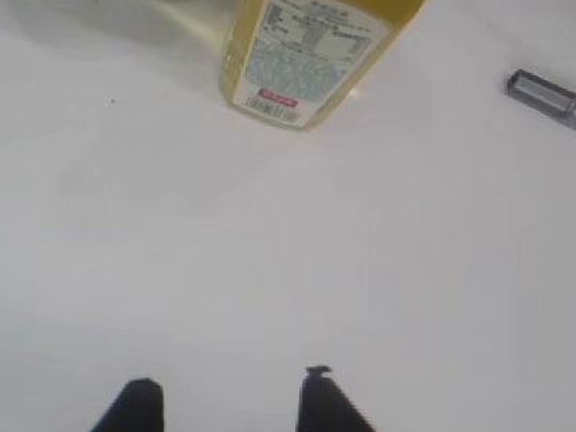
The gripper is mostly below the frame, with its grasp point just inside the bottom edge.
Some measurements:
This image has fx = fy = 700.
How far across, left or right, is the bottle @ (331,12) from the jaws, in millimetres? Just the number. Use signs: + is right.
33
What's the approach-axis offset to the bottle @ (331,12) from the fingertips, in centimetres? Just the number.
14
